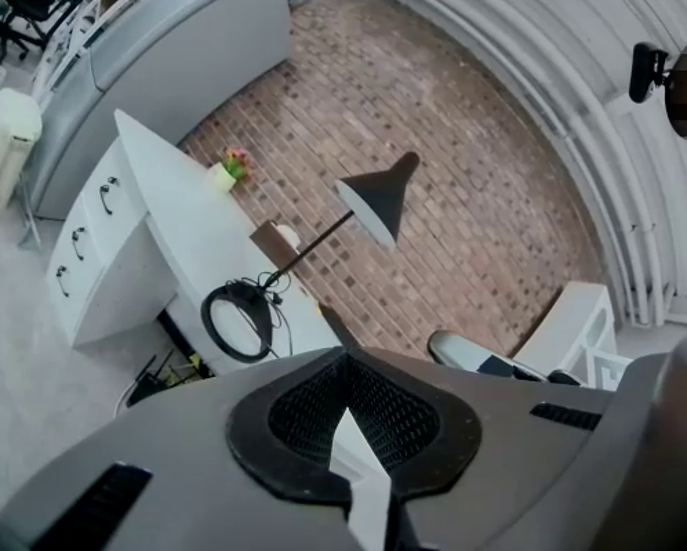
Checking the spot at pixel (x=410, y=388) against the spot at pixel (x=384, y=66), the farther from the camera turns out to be the spot at pixel (x=384, y=66).
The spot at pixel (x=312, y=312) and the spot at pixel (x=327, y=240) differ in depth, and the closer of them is the spot at pixel (x=312, y=312).
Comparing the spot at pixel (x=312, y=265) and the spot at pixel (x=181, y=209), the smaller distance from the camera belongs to the spot at pixel (x=181, y=209).
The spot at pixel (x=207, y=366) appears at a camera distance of 88cm.
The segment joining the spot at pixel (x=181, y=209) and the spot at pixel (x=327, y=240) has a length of 58cm.
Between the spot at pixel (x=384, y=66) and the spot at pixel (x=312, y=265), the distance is 112cm.
